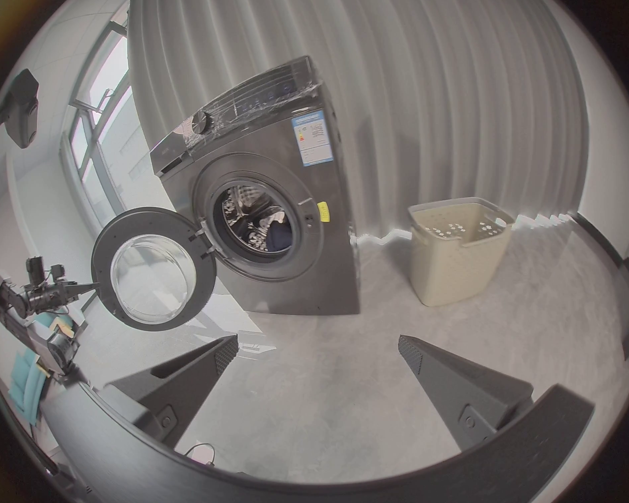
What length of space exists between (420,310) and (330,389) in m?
0.458

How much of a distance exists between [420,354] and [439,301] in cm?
68.9

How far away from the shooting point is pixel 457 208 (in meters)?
0.592

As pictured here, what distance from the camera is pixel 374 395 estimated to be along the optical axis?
0.426m

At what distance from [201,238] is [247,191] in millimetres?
351

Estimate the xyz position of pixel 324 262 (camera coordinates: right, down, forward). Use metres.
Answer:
(0.031, 0.034, 0.535)

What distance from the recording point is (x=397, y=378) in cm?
44.8

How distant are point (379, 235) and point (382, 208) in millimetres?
179

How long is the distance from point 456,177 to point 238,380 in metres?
1.421

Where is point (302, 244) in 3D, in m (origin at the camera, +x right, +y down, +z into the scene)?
(-0.035, -0.022, 0.514)

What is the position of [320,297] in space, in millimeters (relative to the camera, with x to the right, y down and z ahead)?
(25, 175, 645)

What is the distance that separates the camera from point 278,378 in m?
0.546

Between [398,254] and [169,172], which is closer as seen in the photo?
[169,172]

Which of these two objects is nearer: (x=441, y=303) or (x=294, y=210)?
(x=294, y=210)

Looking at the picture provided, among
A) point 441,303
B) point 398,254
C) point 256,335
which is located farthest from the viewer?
point 398,254

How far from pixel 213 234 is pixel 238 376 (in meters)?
0.571

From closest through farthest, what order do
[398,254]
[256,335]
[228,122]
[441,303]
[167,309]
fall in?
[228,122], [167,309], [441,303], [256,335], [398,254]

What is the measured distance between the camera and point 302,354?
0.608 m

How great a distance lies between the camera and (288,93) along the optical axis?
0.268 meters

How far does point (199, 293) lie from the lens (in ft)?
1.852

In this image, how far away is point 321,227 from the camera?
1.515 ft

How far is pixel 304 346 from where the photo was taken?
636 millimetres

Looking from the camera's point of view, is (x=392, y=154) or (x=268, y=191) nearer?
(x=268, y=191)
